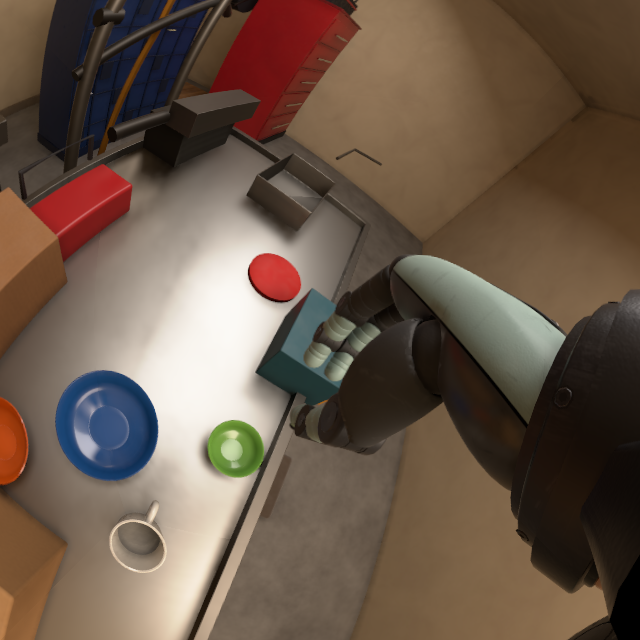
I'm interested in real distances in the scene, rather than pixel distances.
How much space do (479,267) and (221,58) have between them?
398.3 centimetres

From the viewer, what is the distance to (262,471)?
47.9 cm

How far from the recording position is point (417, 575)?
1012 millimetres

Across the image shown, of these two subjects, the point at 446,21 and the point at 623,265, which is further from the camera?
the point at 446,21

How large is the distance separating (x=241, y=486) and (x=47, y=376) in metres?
0.416

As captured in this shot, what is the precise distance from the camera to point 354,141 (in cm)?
299.8

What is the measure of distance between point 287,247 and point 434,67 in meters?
3.080

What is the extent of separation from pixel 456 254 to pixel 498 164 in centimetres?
133.4

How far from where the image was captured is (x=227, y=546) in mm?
382

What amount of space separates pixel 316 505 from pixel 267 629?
77.1 cm

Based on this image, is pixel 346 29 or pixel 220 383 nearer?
pixel 220 383

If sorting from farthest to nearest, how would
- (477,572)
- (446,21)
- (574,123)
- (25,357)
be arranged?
(574,123)
(446,21)
(477,572)
(25,357)

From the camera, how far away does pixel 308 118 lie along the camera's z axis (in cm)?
292.3

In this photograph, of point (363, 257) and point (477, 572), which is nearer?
point (477, 572)

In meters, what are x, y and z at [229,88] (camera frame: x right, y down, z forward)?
(-0.868, -2.221, 2.033)

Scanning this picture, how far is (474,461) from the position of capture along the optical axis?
126.5cm

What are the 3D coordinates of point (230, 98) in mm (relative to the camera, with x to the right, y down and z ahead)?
(-286, -708, 696)

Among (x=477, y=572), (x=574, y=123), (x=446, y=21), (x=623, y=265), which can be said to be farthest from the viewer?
(x=574, y=123)

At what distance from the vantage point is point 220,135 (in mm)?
839

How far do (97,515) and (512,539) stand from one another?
4.749 ft

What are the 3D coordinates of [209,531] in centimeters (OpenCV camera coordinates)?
(-19.5, 37.3, 38.4)

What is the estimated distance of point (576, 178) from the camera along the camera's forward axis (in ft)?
4.968

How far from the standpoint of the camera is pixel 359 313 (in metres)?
0.151
